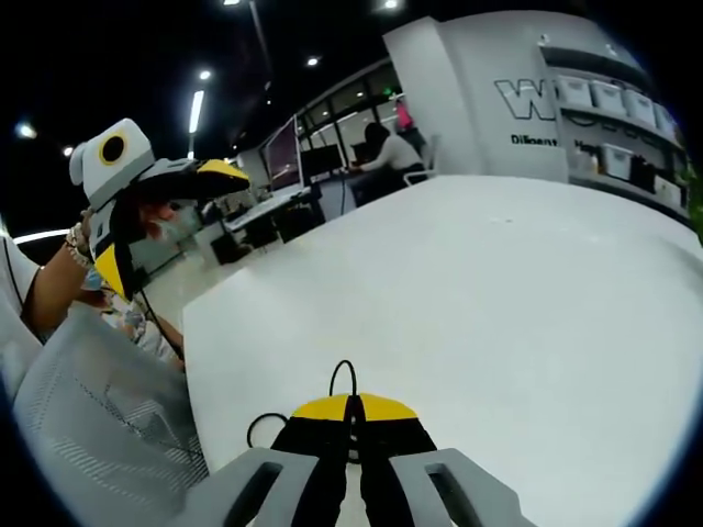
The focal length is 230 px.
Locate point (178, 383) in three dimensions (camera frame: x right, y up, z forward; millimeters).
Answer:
(-244, -144, 229)

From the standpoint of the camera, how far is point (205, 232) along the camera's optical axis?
10.225 feet

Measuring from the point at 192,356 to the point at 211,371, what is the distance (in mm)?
72

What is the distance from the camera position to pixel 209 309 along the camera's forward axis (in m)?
0.397

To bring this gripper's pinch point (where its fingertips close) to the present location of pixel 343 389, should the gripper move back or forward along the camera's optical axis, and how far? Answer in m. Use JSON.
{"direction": "forward", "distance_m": 0.060}

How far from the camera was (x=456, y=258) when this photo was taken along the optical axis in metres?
0.319

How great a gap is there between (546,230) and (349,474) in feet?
1.554

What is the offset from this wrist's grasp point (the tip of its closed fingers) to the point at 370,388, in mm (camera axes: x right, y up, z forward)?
(9, -29, 55)

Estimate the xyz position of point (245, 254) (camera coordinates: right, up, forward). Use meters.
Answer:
(-1.764, 0.412, 3.453)

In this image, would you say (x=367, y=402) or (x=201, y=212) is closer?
(x=367, y=402)

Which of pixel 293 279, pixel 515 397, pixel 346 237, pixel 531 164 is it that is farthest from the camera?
pixel 531 164

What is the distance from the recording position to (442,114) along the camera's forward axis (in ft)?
5.677

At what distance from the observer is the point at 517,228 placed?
35.1 cm

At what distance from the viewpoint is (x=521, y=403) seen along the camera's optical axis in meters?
0.121

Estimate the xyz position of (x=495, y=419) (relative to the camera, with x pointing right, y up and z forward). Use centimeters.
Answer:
(10.0, -9.9, 12.0)

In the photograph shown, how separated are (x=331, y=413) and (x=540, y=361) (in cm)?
17.9

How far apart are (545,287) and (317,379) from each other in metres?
0.277

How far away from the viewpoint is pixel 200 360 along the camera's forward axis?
0.262 metres

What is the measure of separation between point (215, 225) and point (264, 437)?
384.2 cm

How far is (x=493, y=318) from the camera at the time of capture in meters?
0.203

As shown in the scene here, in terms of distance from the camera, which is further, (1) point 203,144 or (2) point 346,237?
(1) point 203,144

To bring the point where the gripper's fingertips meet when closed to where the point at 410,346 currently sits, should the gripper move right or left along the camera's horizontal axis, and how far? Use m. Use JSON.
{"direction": "right", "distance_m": 0.048}

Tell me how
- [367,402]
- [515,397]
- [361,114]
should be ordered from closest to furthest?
[367,402], [515,397], [361,114]

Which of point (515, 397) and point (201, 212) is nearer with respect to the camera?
point (515, 397)

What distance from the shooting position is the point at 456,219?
1.505ft

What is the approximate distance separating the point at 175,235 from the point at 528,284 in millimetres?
5326

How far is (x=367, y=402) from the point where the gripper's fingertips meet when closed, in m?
0.030
